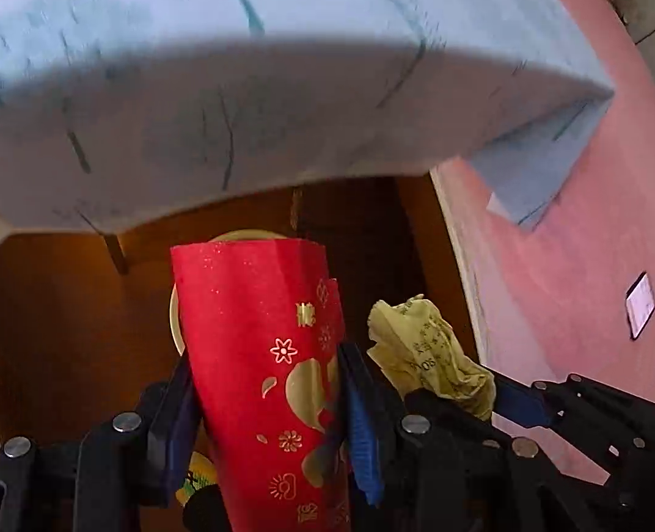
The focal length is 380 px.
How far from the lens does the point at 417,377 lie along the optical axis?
0.156m

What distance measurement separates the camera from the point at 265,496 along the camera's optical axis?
87 mm

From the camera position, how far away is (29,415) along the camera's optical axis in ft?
1.772

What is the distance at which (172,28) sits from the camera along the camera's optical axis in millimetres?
112

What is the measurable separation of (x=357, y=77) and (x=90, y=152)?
0.440 ft

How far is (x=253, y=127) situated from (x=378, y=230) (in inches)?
29.13

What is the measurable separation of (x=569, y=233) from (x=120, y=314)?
31.14 inches

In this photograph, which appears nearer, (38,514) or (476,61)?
(38,514)

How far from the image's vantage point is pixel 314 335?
3.72 inches

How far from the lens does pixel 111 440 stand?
6.4 cm

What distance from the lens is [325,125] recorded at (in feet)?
0.695

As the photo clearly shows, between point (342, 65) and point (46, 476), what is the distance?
0.183m

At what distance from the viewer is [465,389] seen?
0.506ft

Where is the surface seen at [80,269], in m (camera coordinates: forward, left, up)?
(0.640, 0.492, -0.010)

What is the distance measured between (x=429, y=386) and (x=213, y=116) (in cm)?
15.6

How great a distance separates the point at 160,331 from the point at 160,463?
692 mm

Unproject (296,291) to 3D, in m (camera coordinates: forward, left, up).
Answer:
(0.093, 0.008, -0.006)

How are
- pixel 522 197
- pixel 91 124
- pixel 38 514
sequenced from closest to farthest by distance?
pixel 38 514 → pixel 91 124 → pixel 522 197

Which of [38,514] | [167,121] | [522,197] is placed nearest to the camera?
[38,514]

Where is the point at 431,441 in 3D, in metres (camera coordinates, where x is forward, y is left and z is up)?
(0.076, -0.024, -0.039)

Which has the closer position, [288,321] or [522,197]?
[288,321]

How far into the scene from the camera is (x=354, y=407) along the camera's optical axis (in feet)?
0.314

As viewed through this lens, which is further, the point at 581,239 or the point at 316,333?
the point at 581,239
